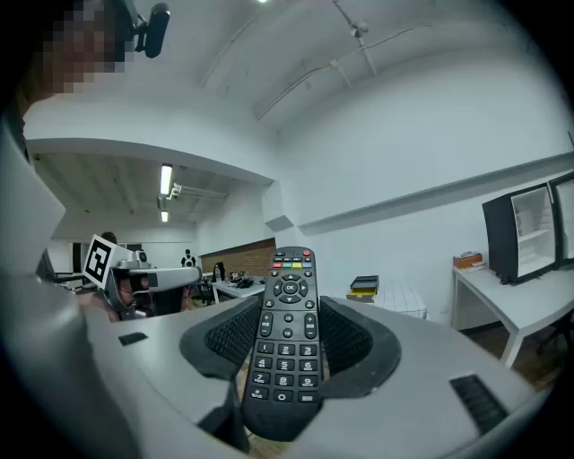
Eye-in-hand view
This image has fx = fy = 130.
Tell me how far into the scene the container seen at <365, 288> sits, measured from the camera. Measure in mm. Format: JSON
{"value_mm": 912}
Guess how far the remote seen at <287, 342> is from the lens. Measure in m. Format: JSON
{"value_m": 0.086}
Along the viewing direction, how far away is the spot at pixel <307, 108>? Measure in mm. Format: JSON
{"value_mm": 1605}
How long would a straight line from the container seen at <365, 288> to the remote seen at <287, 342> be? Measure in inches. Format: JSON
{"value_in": 42.5}
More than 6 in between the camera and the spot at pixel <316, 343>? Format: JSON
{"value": false}
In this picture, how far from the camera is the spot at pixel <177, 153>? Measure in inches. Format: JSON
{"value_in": 38.4}
